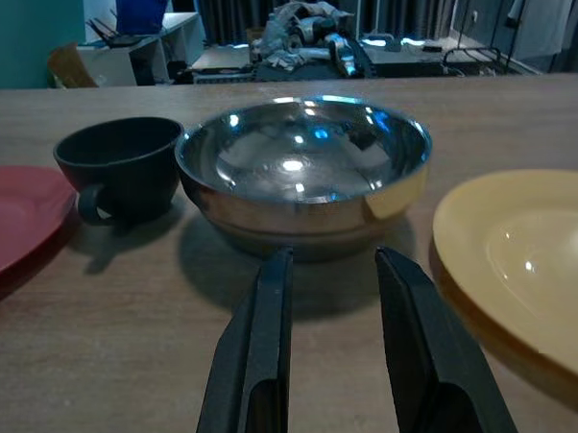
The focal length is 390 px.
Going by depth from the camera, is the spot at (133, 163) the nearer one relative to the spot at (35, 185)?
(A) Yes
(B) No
A
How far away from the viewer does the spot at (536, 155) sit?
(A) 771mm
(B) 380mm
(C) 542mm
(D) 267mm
B
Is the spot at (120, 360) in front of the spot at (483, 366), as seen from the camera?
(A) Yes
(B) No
B
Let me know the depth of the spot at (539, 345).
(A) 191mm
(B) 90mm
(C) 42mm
A
